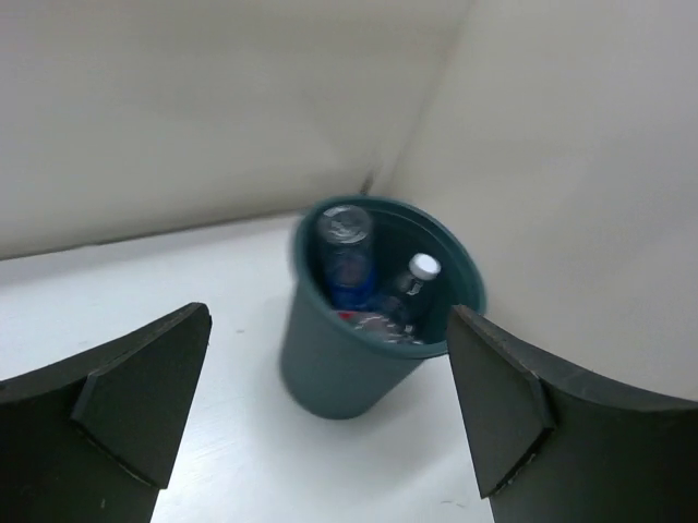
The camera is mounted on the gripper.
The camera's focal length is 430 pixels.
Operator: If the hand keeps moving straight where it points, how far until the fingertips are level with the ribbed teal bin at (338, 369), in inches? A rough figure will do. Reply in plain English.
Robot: The gripper's remaining advance to be level with the ribbed teal bin at (338, 369) is 5 in.
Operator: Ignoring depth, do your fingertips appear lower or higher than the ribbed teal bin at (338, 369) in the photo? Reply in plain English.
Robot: The fingertips are higher in the photo.
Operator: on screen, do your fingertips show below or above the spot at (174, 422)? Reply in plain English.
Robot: The fingertips appear above the spot at (174, 422) in the frame.
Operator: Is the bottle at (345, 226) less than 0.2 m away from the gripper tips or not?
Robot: no
